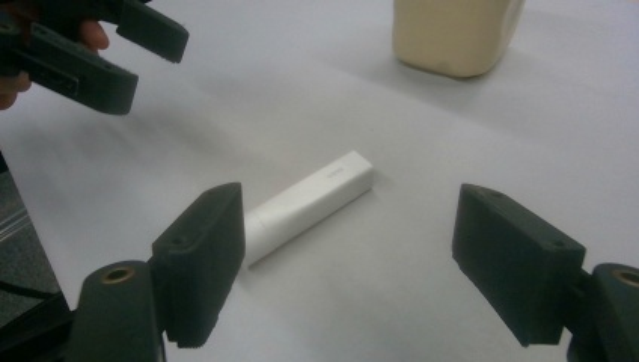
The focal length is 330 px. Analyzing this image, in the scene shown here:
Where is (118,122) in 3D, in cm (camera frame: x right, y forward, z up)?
(-16.9, 27.4, 4.9)

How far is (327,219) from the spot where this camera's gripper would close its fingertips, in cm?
7.9

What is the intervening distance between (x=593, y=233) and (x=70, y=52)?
261mm

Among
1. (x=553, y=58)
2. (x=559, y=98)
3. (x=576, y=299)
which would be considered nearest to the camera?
(x=576, y=299)

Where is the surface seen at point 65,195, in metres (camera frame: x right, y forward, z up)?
(-0.176, 0.225, -0.010)

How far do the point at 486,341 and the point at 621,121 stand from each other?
184 millimetres

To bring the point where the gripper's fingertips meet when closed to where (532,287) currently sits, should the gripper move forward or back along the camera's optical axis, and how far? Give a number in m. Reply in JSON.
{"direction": "back", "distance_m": 0.044}

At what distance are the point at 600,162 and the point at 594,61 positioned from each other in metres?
0.119

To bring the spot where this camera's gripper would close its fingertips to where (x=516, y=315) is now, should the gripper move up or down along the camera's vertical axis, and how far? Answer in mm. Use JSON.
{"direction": "down", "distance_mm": 24}

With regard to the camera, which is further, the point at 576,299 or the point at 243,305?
the point at 243,305

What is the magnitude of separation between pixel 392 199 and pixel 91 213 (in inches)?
7.61

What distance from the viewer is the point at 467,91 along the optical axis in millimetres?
253

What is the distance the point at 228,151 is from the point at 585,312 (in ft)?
0.706

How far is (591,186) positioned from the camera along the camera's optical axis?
185mm

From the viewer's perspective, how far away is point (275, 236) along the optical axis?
167 millimetres

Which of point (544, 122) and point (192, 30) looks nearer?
point (544, 122)

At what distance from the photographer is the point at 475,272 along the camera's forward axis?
0.287 feet

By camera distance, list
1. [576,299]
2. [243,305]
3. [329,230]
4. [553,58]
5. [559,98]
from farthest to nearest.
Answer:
[553,58]
[559,98]
[329,230]
[243,305]
[576,299]

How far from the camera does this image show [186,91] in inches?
11.62

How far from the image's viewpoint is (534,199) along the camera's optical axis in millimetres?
183

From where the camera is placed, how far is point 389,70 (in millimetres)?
282

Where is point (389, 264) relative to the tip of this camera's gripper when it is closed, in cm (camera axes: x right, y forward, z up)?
(2.7, 5.5, -3.6)

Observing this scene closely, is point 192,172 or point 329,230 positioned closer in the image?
point 329,230

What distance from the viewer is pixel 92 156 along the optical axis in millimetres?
249

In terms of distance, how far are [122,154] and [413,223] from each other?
0.710 feet

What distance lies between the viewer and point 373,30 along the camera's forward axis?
332 mm

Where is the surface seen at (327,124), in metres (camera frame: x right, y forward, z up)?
(0.007, 0.245, 0.042)
